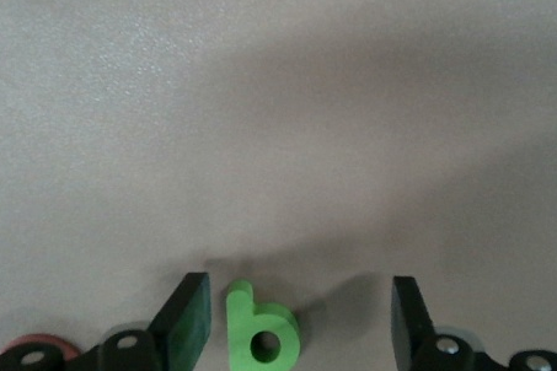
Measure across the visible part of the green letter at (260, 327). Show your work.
Physical span ≈ 2.3 cm
Edge pixels: (228, 329), (298, 326)
Apparent span = √((298 − 228)² + (329 − 326)²) = 70 px
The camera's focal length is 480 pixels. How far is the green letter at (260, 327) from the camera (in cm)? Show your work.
Distance from the camera = focal length × physical span ÷ apparent span = 480 × 2.3 ÷ 70 = 15.8 cm
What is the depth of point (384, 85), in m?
0.159
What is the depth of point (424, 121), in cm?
16.1
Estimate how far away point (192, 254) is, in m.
0.164
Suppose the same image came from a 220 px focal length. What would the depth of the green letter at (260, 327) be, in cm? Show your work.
Distance from the camera = focal length × physical span ÷ apparent span = 220 × 2.3 ÷ 70 = 7.2 cm
